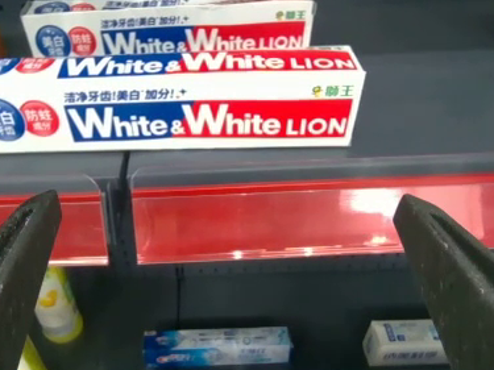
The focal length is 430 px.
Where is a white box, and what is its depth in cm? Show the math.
Location: (262, 17)
Edge pixels: (24, 28), (312, 17)
Size in the image = sqrt((312 - 24)^2 + (28 - 17)^2) = 288 px
Real size: about 20.7 cm
Depth = focal length * real size / size in the image = 430 * 20.7 / 288 = 30.9 cm
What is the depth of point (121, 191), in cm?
22.7
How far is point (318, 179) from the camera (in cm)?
22.8
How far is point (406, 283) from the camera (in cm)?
68.9
